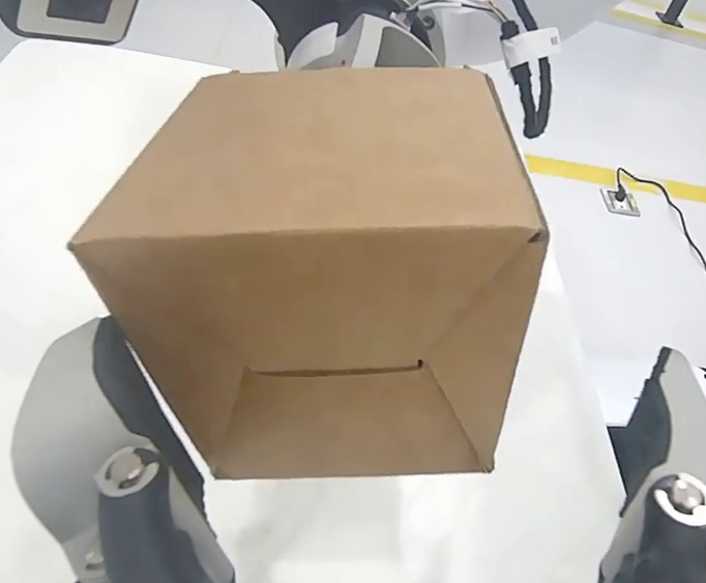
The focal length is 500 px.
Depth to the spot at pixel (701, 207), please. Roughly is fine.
65 in

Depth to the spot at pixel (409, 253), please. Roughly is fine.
4 in

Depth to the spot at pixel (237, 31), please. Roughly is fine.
77 in

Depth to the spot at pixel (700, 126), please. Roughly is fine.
79 in

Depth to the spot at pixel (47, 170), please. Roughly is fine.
18 in

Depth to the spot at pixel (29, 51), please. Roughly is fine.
23 in

